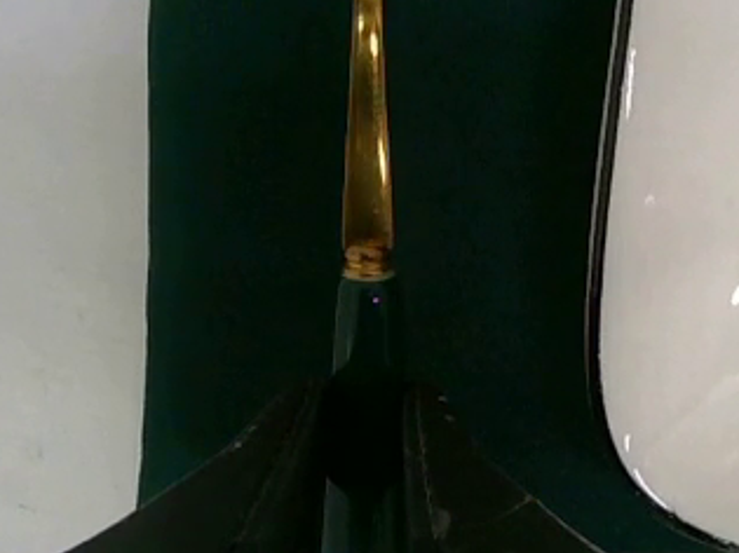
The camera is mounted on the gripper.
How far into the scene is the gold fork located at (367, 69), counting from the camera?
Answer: 5.6 inches
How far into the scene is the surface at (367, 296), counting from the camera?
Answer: 5.7 inches
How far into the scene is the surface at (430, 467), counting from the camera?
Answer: 4.0 inches
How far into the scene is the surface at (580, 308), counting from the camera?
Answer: 6.0 inches
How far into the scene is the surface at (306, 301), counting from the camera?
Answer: 6.5 inches
